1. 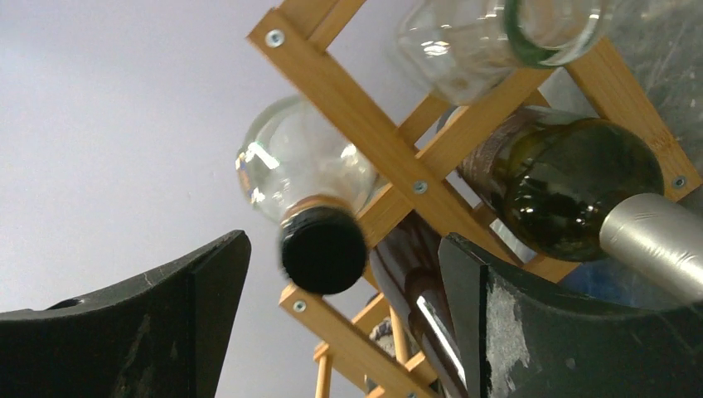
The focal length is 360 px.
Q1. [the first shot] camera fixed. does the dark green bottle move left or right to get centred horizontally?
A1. left

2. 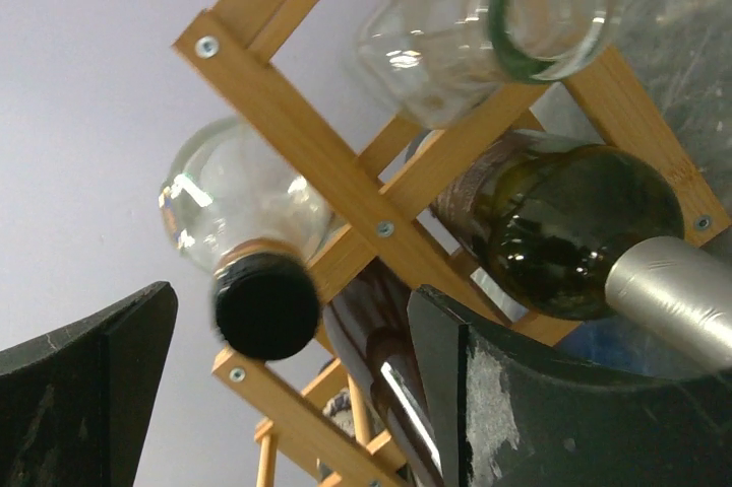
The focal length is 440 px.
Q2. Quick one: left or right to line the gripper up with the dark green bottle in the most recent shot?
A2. right

